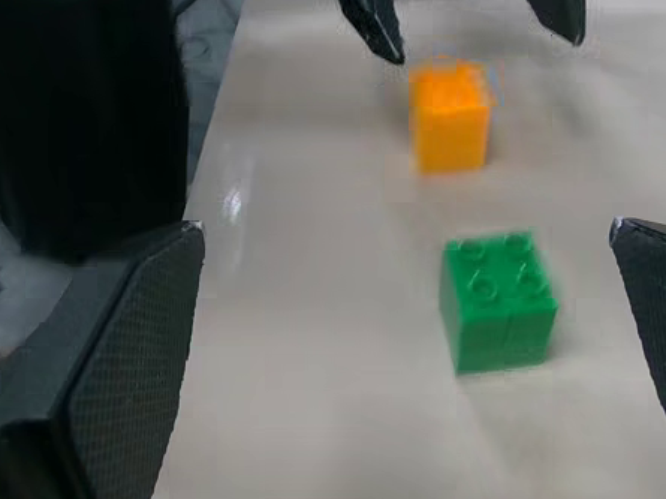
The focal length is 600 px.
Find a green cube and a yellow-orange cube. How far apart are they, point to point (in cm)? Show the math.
Green cube: at (499, 306), depth ≈ 17.8 cm
Yellow-orange cube: at (452, 102), depth ≈ 24.5 cm
Difference in the image plane ≈ 6.9 cm
Depth difference = 24.5 − 17.8 = 6.7 cm
Total distance = √(difference in the image plane² + depth difference²) = √(6.9² + 6.7²) = 9.6 cm
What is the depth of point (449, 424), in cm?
18.9
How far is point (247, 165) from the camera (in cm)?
28.1
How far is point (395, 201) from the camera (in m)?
0.257
